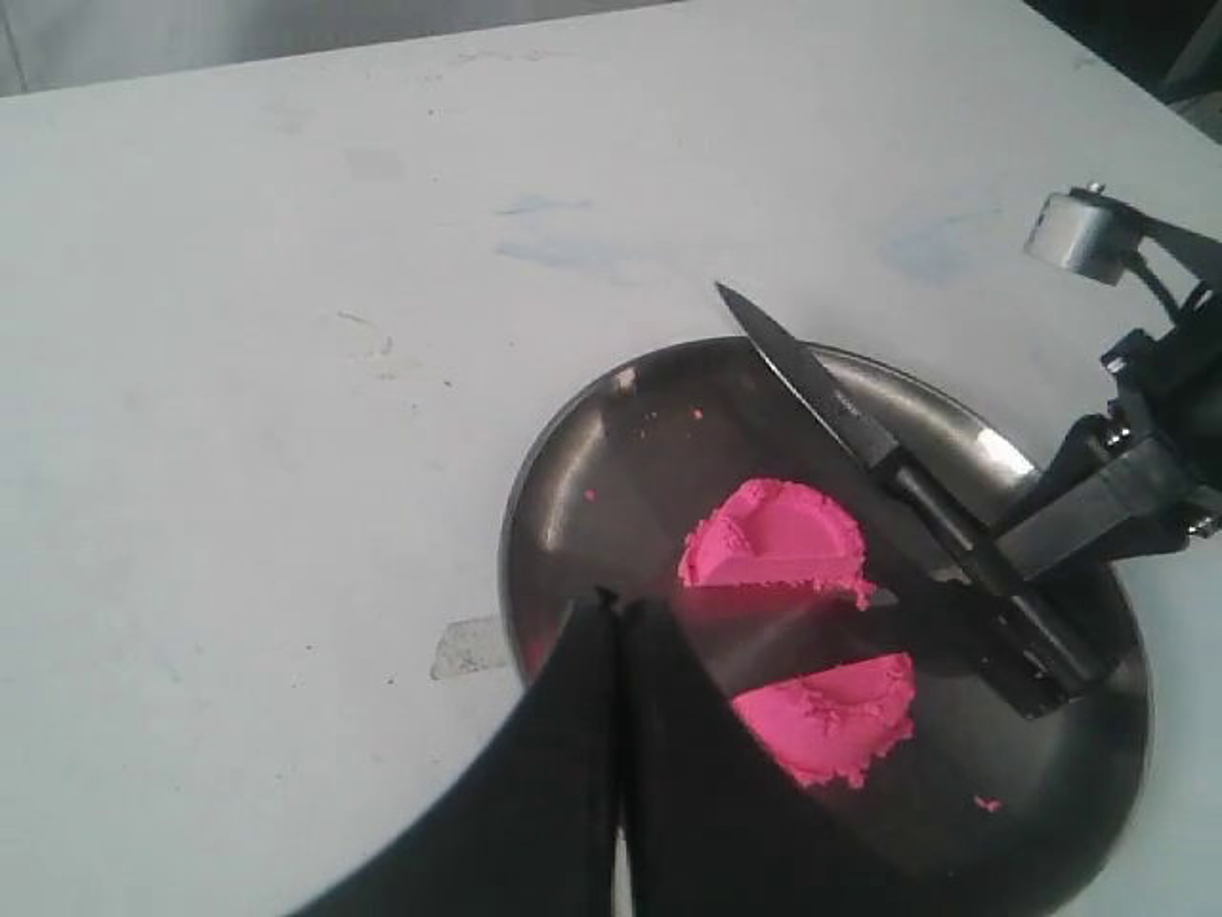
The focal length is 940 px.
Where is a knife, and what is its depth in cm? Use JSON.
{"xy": [1033, 625], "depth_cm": 36.3}
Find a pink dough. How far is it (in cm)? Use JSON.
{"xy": [825, 725], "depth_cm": 32.2}
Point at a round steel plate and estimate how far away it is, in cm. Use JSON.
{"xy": [655, 444], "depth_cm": 41.4}
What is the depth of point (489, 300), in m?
0.464
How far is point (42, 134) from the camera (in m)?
0.503
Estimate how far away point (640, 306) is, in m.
0.477
